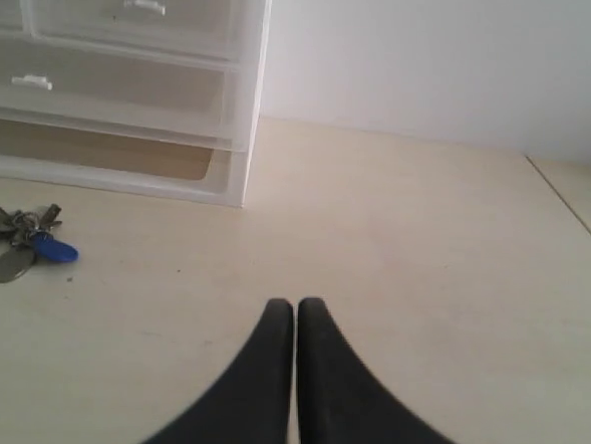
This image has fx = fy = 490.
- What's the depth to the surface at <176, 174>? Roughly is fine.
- 485 mm or so.
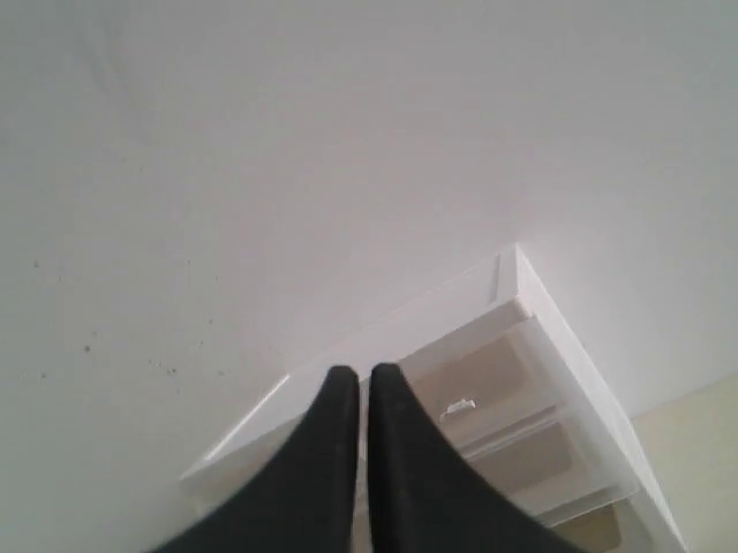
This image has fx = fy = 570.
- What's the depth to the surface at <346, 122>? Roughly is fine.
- 683 mm or so.
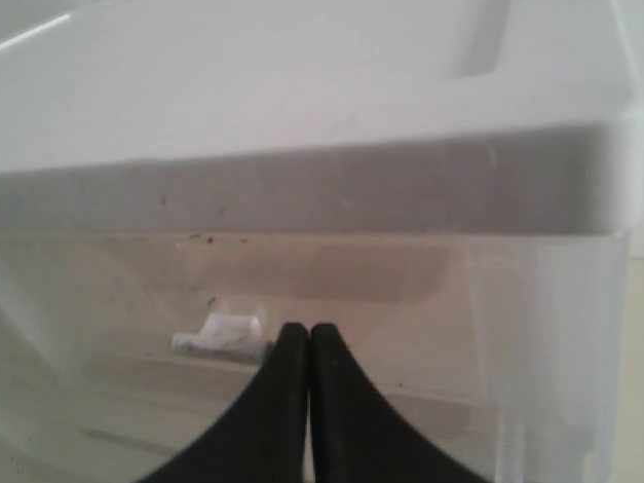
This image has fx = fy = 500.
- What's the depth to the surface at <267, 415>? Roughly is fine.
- 78 mm or so.
